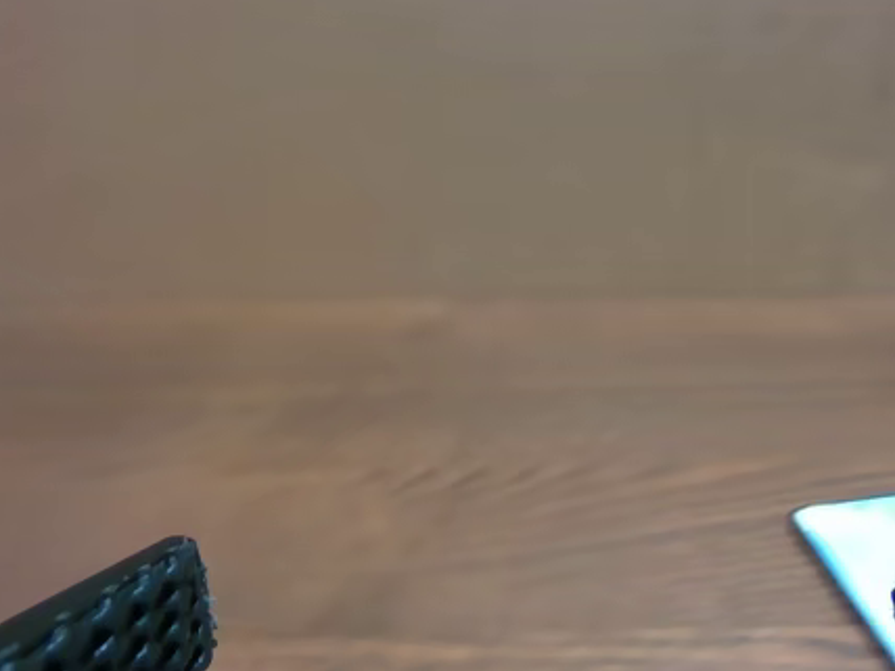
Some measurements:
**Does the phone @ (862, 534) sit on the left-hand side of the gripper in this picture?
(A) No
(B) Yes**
(A)

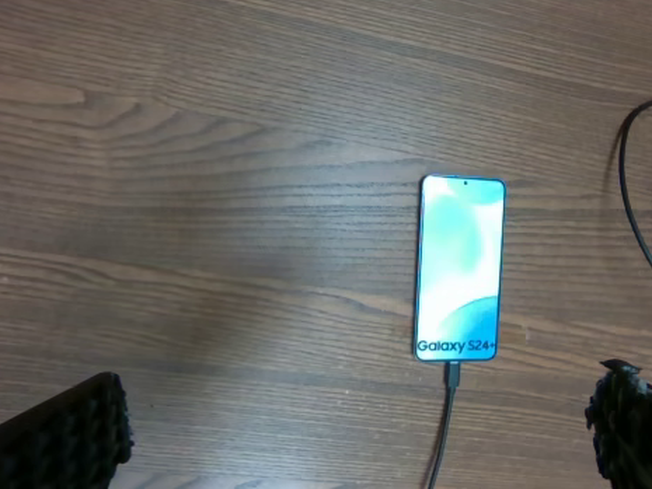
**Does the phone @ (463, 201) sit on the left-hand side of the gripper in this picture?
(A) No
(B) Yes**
(A)

